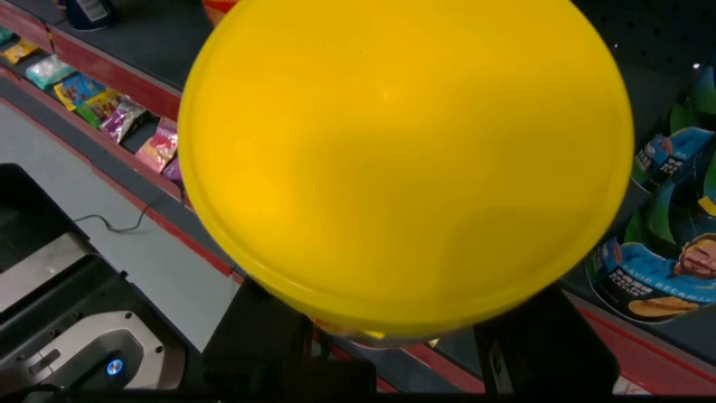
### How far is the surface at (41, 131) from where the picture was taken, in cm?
159.2

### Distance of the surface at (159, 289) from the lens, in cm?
124.2

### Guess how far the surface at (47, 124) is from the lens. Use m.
1.587

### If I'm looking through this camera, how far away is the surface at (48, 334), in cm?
40.8

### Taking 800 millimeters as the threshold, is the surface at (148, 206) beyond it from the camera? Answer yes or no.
yes

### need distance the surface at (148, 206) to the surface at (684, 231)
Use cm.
147.4

